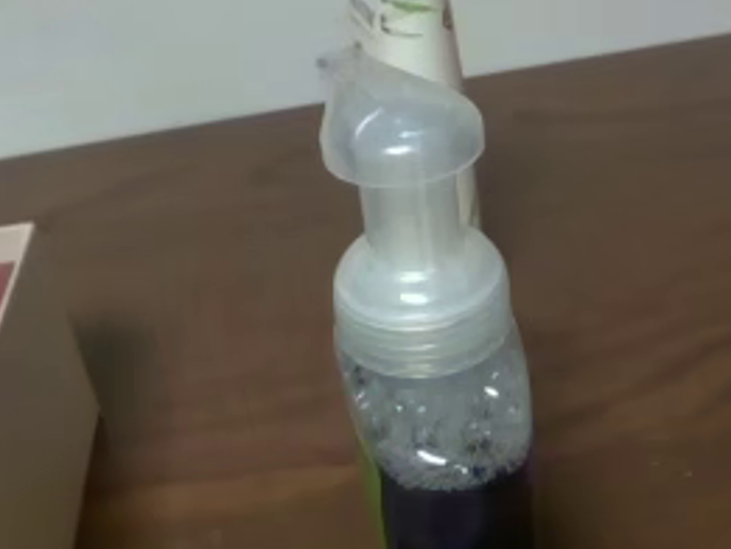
Question: What's the camera-distance offset of the point at x=208, y=208 beyond the point at x=452, y=250? No need to be exact.
Answer: 316 mm

Question: More than 200 mm between the camera and the point at x=527, y=228? Reply YES or NO.
Answer: YES

Question: Camera-to-point at x=138, y=396 range? No need to be exact.
Answer: 386 mm

Question: I need to know: is the point at x=261, y=351 nearer the camera than the point at x=592, y=49 is? Reply YES or NO.
Answer: YES

Question: Give the depth of the point at x=85, y=261 relative to the camera. No need to be exact.
Answer: 479 mm

Question: Calculate the distance from the point at x=592, y=49 to the point at x=261, y=351. No need to be exact.
Answer: 343 mm

